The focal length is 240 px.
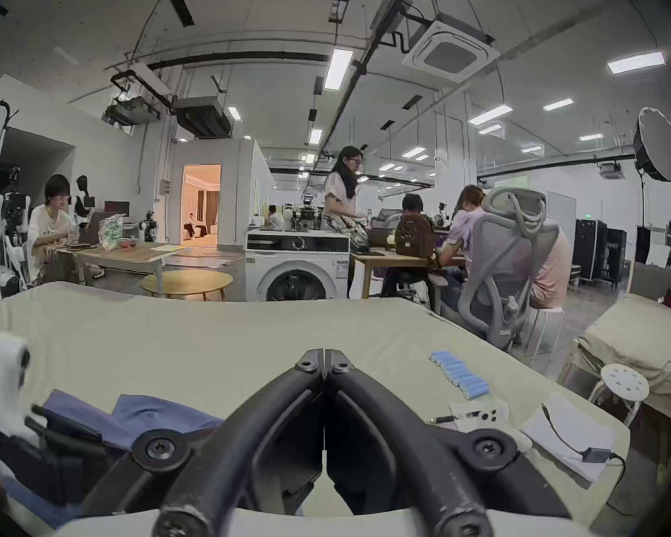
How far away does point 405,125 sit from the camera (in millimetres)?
6410

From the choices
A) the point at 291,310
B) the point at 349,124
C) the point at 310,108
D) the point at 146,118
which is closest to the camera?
the point at 291,310

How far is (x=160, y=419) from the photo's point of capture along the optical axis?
27.9 cm

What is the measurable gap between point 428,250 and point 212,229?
5.706m

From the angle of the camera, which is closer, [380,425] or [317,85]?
[380,425]

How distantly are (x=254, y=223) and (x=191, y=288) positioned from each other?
4.678 m

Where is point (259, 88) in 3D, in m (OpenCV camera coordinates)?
(-2.083, -4.964, 5.048)

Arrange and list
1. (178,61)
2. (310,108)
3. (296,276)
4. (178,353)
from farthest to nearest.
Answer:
1. (310,108)
2. (178,61)
3. (296,276)
4. (178,353)

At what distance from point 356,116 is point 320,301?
7974 millimetres

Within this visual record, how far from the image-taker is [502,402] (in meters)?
0.327

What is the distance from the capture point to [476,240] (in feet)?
3.133

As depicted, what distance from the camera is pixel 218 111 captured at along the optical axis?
397.8 centimetres

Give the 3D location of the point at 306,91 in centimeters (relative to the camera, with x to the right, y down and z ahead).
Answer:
(-78.9, -504.1, 546.3)

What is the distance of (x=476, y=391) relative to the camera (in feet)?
1.403

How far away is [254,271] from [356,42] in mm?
4267

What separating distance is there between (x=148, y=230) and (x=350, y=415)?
13.352 feet

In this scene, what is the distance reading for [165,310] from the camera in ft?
2.466

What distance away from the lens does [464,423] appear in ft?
1.131

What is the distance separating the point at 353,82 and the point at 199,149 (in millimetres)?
4221

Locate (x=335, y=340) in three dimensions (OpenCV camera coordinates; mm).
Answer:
(1, 215, 687)

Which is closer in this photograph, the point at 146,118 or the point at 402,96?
the point at 146,118

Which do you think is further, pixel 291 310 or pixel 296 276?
pixel 296 276

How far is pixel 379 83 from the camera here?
5.170m
